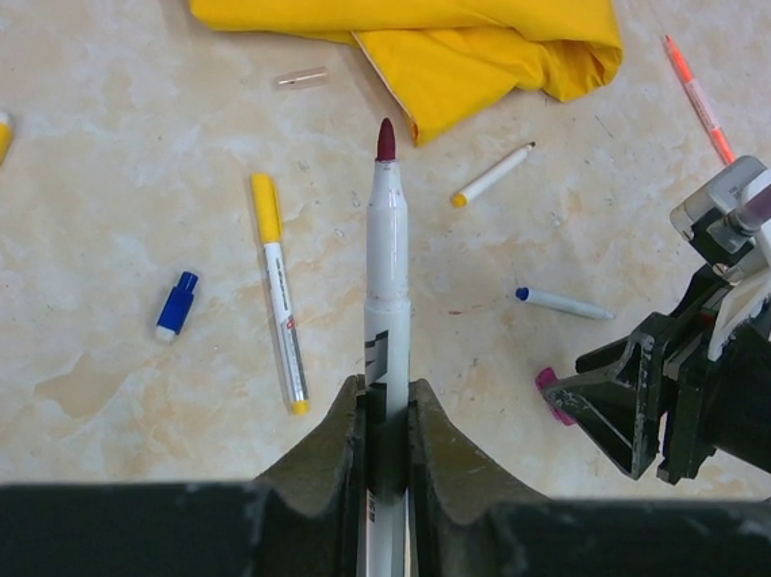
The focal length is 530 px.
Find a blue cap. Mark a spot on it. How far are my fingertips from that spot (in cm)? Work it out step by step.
Where the fingertips would meet: at (391, 393), depth: about 14.9 cm
Blue cap: at (179, 304), depth: about 27.8 cm
Ahead = object depth - fingertip depth = 27.8 - 14.9 = 12.9 cm
Right of the fingertips: about -11.1 cm
Down from the fingertips: about -3.0 cm
Straight-line distance = sqrt(ahead^2 + right^2 + down^2) = sqrt(12.9^2 + (-11.1)^2 + (-3.0)^2) = 17.3 cm
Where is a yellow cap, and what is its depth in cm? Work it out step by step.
Position in the image: (265, 196)
Opposite edges: (261, 173), (273, 243)
Apparent size = sqrt((273 - 261)^2 + (243 - 173)^2) = 71 px
Actual size: about 4.2 cm
Distance from the camera = focal length * actual size / apparent size = 530 * 4.2 / 71 = 31.4 cm
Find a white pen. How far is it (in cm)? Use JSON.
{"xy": [386, 310], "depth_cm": 10.6}
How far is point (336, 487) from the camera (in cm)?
7.7
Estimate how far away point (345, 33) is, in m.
0.335
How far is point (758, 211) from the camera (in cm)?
20.1
